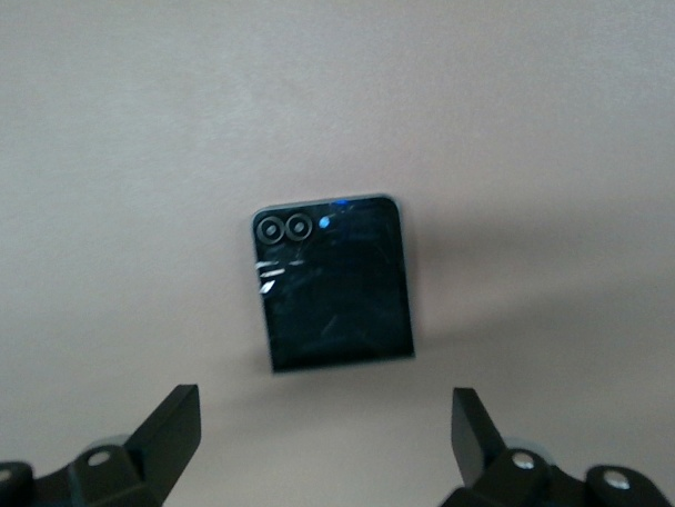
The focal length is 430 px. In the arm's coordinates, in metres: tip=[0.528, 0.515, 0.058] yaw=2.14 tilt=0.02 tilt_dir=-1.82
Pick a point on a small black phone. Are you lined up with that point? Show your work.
Small black phone: at (331, 274)
Where the gripper would land: (337, 347)
Gap right in the image ≈ -0.003 m
Gap up in the image ≈ 0.039 m
Image right, in the arm's axes = (cos(yaw), sin(yaw)) = (cos(2.14), sin(2.14)) = (-0.539, 0.842)
Image up, in the arm's axes = (-sin(yaw), cos(yaw)) = (-0.842, -0.539)
Move = gap right * image right + gap up * image up = -0.003 * (-0.539, 0.842) + 0.039 * (-0.842, -0.539) = (-0.031, -0.024) m
Goal = tip + move = (0.528, 0.515) + (-0.031, -0.024) = (0.497, 0.491) m
Distance to move = sqrt((-0.031)^2 + (-0.024)^2) = 0.039 m
Lined up (within 0.02 m)? 0.039 >= 0.02, so no
